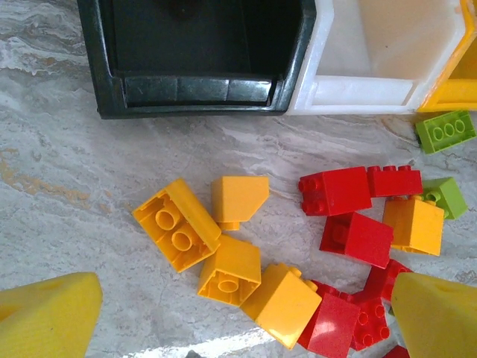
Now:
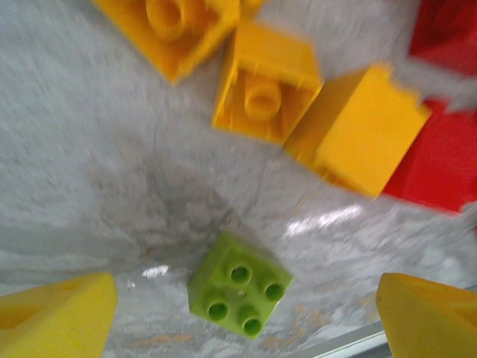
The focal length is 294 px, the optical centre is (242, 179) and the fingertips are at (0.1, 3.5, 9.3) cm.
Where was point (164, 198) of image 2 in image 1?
[160, 337]
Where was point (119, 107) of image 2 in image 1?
[143, 277]
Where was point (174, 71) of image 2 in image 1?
[180, 266]
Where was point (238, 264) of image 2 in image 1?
out of view
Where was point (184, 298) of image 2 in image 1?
out of view
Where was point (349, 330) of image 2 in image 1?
out of view
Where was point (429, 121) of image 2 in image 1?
[324, 300]
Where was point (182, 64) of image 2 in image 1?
[185, 264]
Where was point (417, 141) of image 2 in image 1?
[316, 313]
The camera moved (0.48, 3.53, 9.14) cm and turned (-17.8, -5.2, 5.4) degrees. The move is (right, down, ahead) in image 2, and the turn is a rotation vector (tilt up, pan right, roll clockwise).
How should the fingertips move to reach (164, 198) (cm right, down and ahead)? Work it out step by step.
Same point in image 1: (160, 337)
Lens distortion: small
With the camera's turn undone = (160, 337) rotated by (17.8, 5.2, -5.4) degrees = (205, 236)
Disparity in x = 205 - 164 = 41 px
Pixels from centre = 205 - 242 = -37 px
Depth = (focal length * move right - pixels from centre * move ahead) / disparity = (294 * 0.48 - (-37) * 9.14) / 41 = (141.12 - (-338.18)) / 41 = 479.3 / 41 = 11.7 cm
Right of the camera = (x - centre x) * depth / focal length = (164 - 242) * 11.7 / 294 = -3.1 cm
Down from the camera = (y - centre y) * depth / focal length = (198 - 179) * 11.7 / 294 = 0.8 cm
From the fingertips = (right, down, depth) - fingertips = (-3.1, 0.8, 11.7) - (0.1, 3.5, 9.3) = (-3.2, -2.7, 2.4) cm
Would closing now pinch that exact spot? no
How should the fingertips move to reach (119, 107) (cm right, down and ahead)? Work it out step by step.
Same point in image 1: (143, 277)
Lens distortion: small
With the camera's turn undone = (143, 277) rotated by (17.8, 5.2, -5.4) degrees = (181, 188)
Disparity in y = 188 - 107 = 81 px
Pixels from centre = 188 - 179 = 9 px
Depth = (focal length * move down - pixels from centre * move ahead) / disparity = (294 * 3.53 - 9 * 9.14) / 81 = (1037.82 - 82.26) / 81 = 955.56 / 81 = 11.8 cm
Right of the camera = (x - centre x) * depth / focal length = (119 - 242) * 11.8 / 294 = -4.9 cm
Down from the camera = (y - centre y) * depth / focal length = (107 - 179) * 11.8 / 294 = -2.9 cm
From the fingertips = (right, down, depth) - fingertips = (-4.9, -2.9, 11.8) - (0.1, 3.5, 9.3) = (-5.0, -6.4, 2.5) cm
Would closing now pinch that exact spot? no
